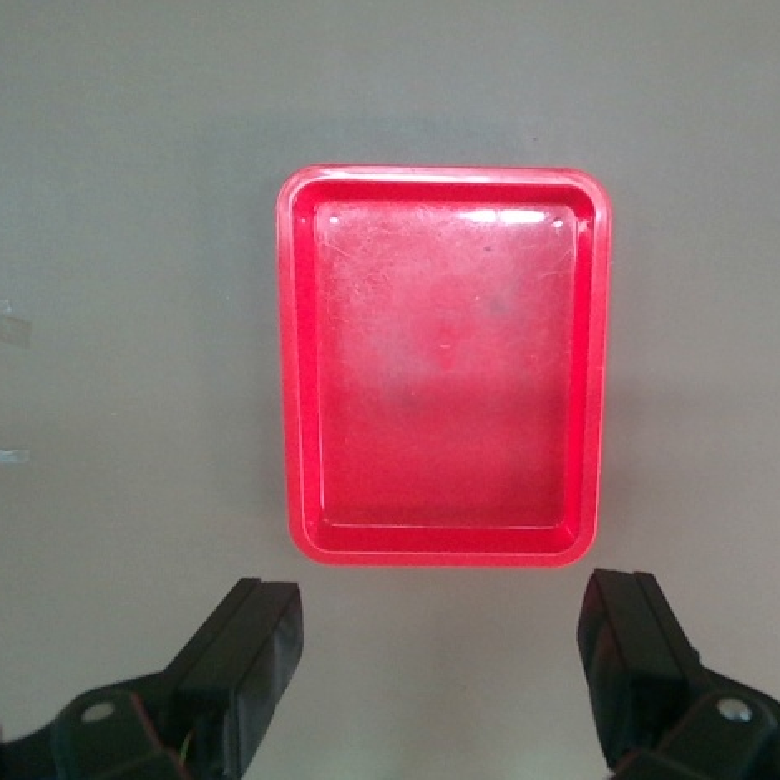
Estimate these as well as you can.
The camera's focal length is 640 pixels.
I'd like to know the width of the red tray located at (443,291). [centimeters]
Approximately 26.2 centimeters

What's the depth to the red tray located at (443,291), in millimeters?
Approximately 543 millimeters

